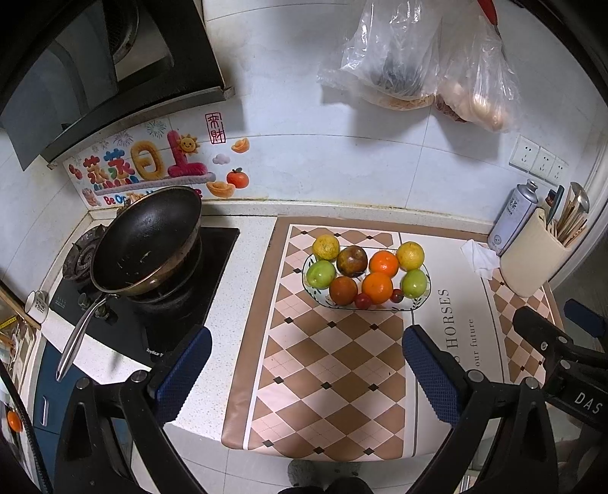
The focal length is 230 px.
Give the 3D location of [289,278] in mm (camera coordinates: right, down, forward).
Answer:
(-36, 44, 499)

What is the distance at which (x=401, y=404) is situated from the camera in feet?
1.052

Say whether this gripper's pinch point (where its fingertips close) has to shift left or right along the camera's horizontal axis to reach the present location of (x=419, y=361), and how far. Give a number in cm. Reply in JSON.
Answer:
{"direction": "right", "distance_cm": 5.2}

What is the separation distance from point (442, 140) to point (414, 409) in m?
0.544

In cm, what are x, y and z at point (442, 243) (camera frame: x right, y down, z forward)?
(36.8, -3.8, 55.0)

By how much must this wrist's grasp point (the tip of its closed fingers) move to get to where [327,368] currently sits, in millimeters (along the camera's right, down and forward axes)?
(38, 159, 244)

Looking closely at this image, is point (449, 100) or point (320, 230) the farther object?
point (320, 230)

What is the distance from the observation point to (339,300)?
41.5cm

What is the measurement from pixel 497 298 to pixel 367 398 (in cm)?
41.1

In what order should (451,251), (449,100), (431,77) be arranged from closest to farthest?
(431,77) → (449,100) → (451,251)

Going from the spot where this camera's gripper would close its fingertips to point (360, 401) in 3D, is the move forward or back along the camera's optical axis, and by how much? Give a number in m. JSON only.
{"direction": "forward", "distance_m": 0.202}

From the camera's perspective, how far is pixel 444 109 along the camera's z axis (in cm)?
32.6

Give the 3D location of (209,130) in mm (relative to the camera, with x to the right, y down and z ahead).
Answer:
(-223, -296, 450)

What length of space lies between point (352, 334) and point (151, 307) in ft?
1.466

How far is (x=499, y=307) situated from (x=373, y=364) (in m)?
0.362

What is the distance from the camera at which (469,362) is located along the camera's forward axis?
350 mm

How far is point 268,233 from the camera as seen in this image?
0.589 m

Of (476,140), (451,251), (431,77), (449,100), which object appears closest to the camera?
(431,77)

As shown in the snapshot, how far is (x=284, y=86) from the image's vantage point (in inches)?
14.43

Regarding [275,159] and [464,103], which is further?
[275,159]

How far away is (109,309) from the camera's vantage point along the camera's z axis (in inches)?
17.14

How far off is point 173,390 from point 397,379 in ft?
1.288

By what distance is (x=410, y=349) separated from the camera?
0.327 feet

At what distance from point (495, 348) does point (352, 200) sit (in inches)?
19.93

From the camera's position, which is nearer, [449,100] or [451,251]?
[449,100]

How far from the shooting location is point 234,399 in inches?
13.28

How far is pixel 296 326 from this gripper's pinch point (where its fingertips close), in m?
0.313
